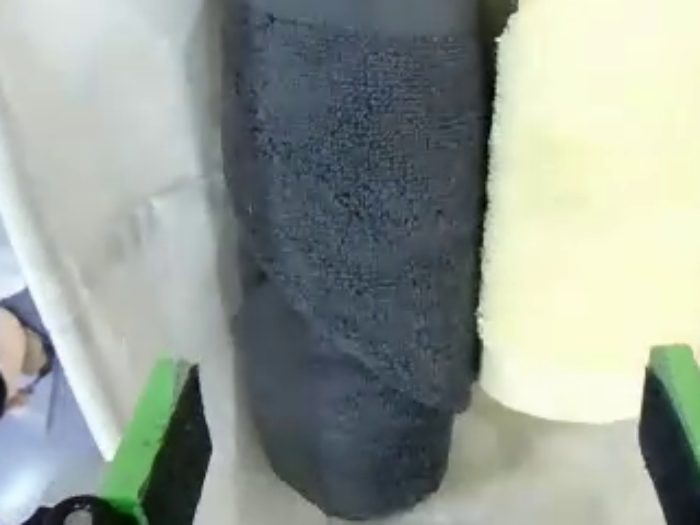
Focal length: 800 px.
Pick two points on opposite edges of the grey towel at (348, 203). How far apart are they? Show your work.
True size ≈ 7.4 cm
Opposite edges: (232, 207), (481, 200)
Size in pixels = sqrt((481 - 232)^2 + (207 - 200)^2) = 249 px
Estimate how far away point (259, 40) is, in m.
0.21
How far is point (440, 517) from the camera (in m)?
0.27
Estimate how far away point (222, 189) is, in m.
0.25
